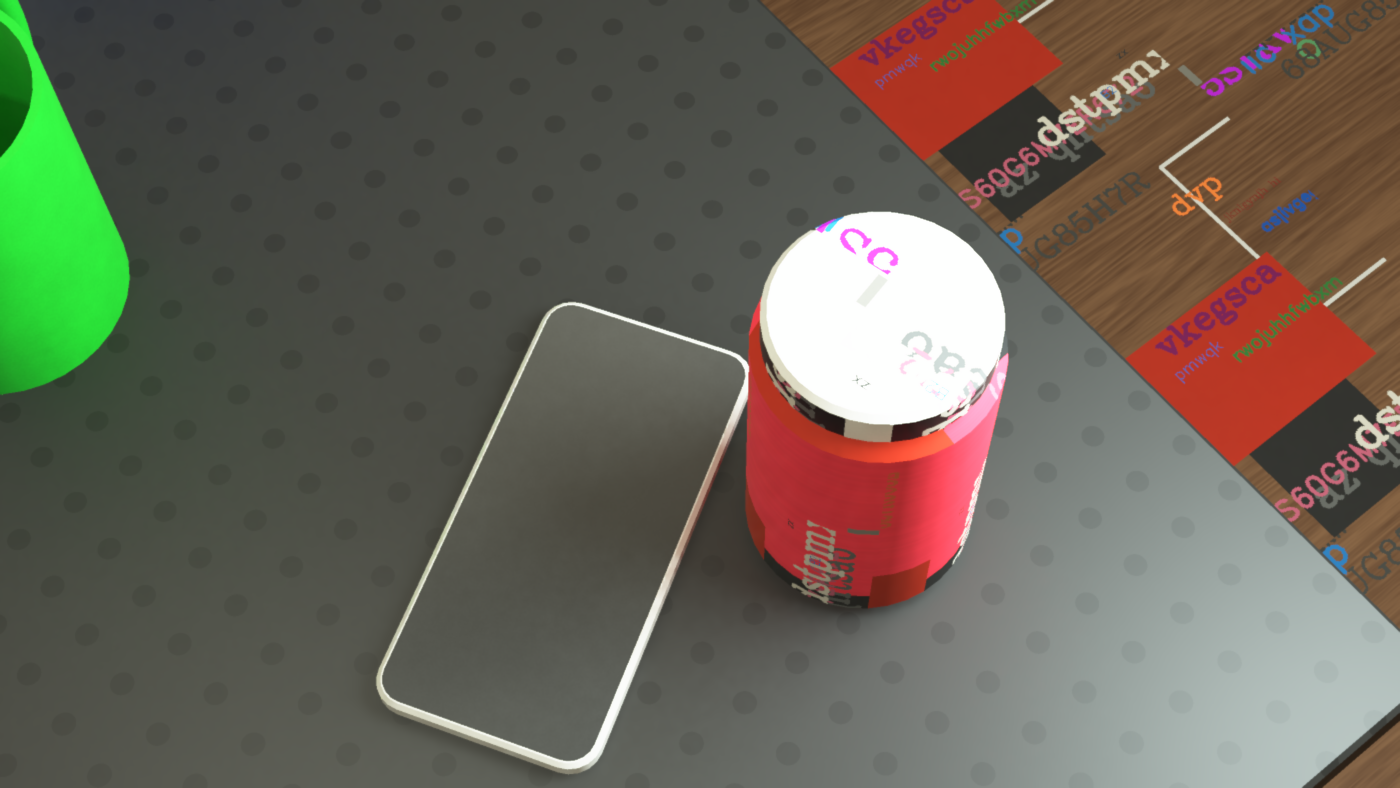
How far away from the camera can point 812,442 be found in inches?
24.76

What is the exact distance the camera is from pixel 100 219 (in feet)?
2.467

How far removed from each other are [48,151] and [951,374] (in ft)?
0.965

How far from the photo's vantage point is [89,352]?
773 millimetres

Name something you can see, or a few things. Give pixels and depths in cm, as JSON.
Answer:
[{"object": "jar", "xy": [871, 407], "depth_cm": 61.2}]

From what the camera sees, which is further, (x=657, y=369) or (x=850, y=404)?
(x=657, y=369)

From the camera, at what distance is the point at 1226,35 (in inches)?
64.98

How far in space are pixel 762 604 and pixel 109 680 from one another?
0.699 feet

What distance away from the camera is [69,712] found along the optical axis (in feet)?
2.340

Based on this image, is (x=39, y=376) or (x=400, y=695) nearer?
(x=400, y=695)

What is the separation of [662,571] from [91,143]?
0.275 m

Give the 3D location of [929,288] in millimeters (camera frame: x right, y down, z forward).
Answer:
(65, -30, 630)

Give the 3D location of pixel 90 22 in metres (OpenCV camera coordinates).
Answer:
(-0.231, -0.141, 0.842)

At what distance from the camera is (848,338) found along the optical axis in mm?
622

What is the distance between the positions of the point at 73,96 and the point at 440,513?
22.5 cm

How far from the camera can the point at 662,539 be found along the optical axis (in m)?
0.731

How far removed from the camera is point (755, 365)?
2.099 ft

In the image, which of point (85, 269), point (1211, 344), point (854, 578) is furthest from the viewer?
point (1211, 344)
